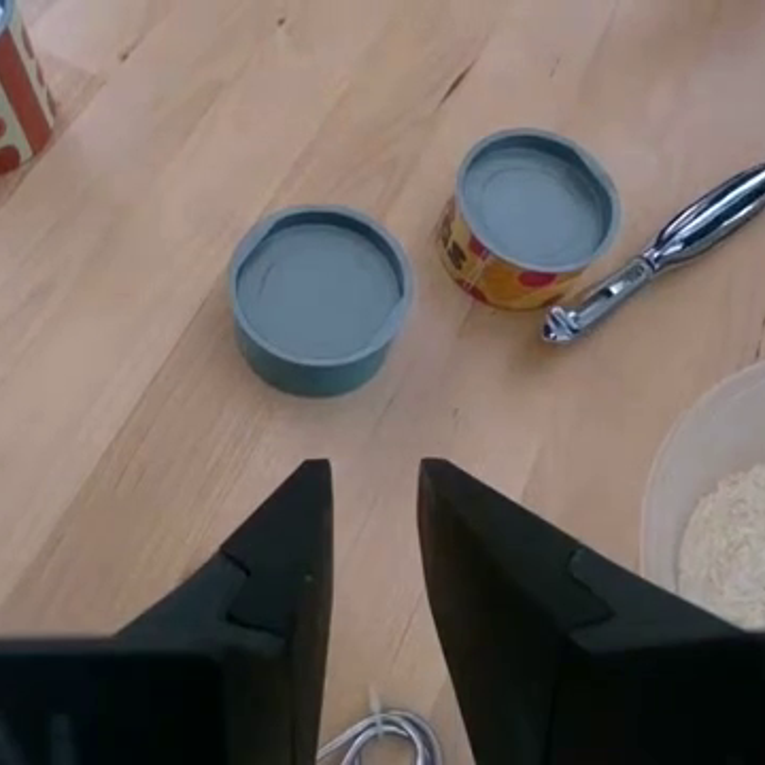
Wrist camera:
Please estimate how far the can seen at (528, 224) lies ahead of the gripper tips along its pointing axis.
Roughly 169 millimetres.
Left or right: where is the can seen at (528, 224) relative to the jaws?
Right.
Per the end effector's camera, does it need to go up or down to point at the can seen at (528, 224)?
Up.
